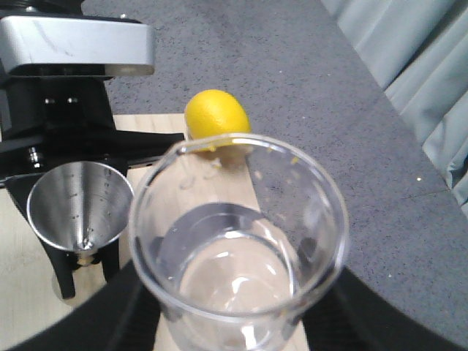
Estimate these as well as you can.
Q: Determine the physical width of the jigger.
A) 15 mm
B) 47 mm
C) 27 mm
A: B) 47 mm
